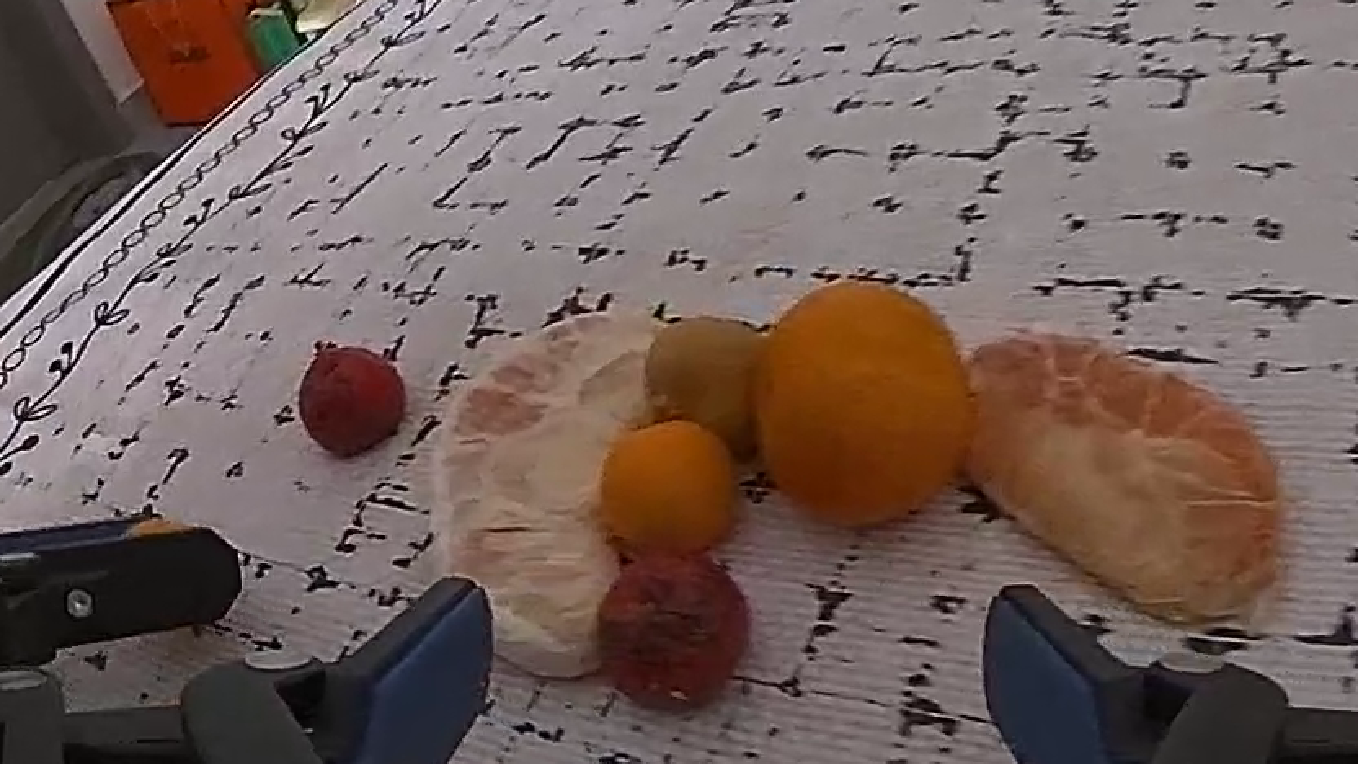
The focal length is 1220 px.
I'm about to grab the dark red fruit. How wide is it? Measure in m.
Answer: 0.024 metres
